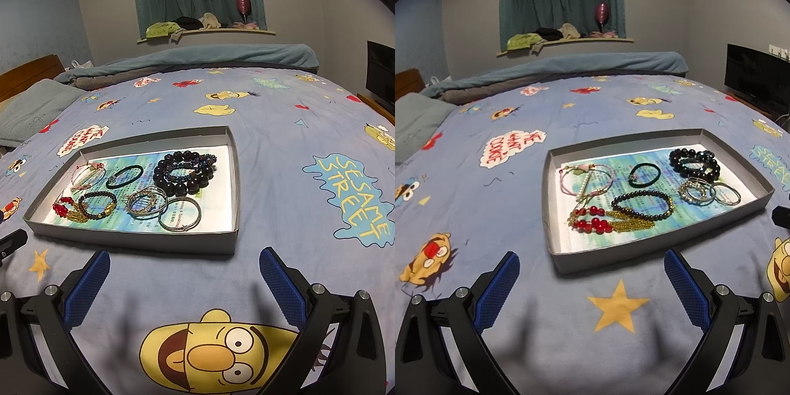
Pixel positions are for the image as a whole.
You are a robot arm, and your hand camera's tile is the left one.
**Give me the depth of the surface at (x=135, y=293). Measure in meters.**
0.145 m

**Is distance camera to the tray at (x=130, y=237) smaller than 0.3 m? Write 1 for yes and 0 for no.**
1

**For the surface at (x=95, y=153) and the surface at (x=134, y=345), which is farther from the camera?**
the surface at (x=95, y=153)

**Please report the distance between the lens and the surface at (x=315, y=259). Measure in meters.**
0.144 m

**If you stretched a string from the surface at (x=330, y=133) straight to the tray at (x=130, y=237), how long would it be? Measure in meters.**
0.392 m

**does the surface at (x=330, y=133) sit further than 0.7 m away from the lens
Write 1 for yes and 0 for no.**
0

**Determine whether the surface at (x=256, y=145) is positioned at a distance of less than 0.14 m from the camera. Write 1 for yes and 0 for no.**
0

